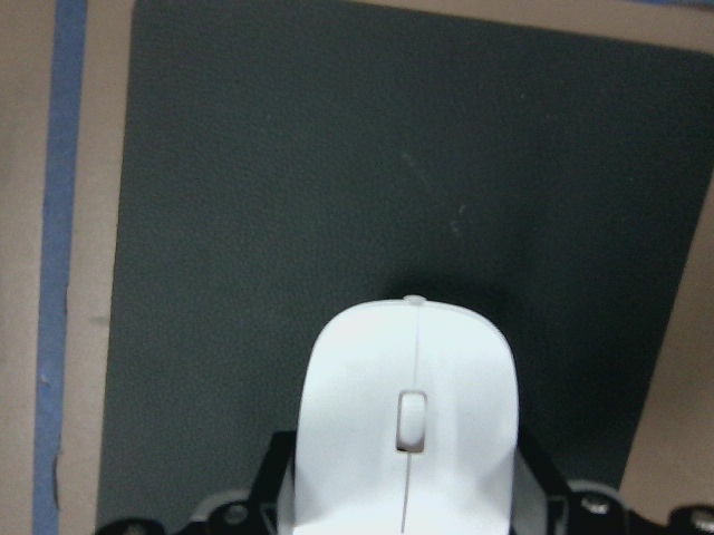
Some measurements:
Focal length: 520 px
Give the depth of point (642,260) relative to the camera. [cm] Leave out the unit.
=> 14.5
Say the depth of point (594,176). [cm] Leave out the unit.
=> 14.3
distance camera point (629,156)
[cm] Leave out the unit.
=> 14.1
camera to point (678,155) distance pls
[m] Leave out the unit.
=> 0.140
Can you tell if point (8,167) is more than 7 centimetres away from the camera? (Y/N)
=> Y.
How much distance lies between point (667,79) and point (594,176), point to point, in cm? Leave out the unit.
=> 3.1
